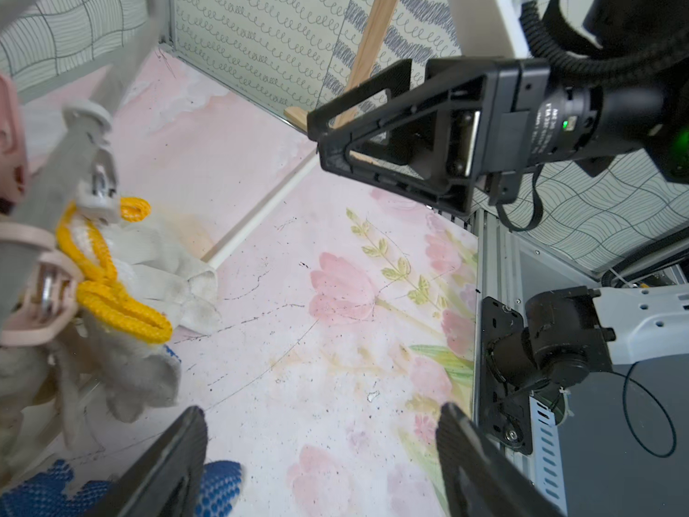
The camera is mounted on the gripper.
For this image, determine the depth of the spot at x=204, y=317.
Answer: 12.6 inches or so.
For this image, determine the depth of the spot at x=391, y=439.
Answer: 14.3 inches or so.
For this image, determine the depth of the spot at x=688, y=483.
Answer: 19.7 inches or so.
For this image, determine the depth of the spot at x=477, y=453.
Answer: 3.0 inches or so.
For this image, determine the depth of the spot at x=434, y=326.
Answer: 18.4 inches or so.
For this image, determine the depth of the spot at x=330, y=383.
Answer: 14.4 inches or so.
